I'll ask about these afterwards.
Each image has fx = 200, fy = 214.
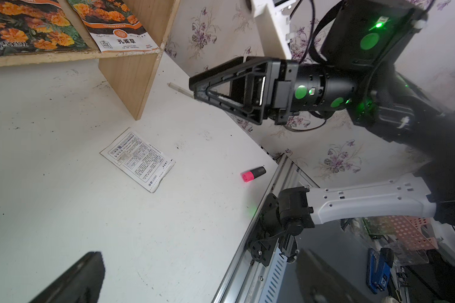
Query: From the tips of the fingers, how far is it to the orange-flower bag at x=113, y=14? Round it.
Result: About 44 cm.
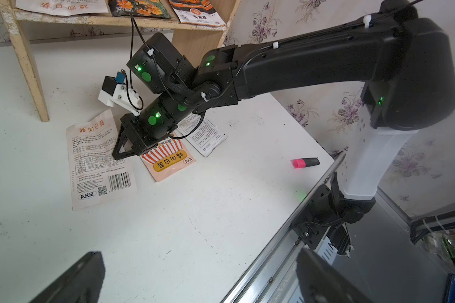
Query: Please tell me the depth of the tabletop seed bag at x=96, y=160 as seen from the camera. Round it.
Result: About 41 cm.
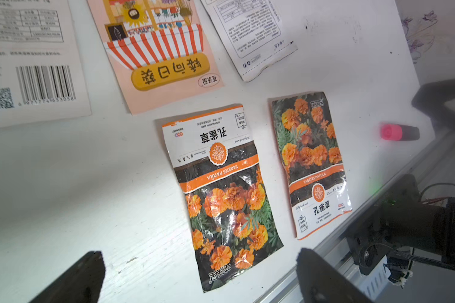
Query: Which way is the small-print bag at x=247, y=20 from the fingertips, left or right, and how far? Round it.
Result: Right 6 cm.
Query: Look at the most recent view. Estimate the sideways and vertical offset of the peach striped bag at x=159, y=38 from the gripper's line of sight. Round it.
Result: Left 4 cm, up 9 cm.
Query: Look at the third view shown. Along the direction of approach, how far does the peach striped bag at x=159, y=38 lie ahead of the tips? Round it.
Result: About 18 cm.
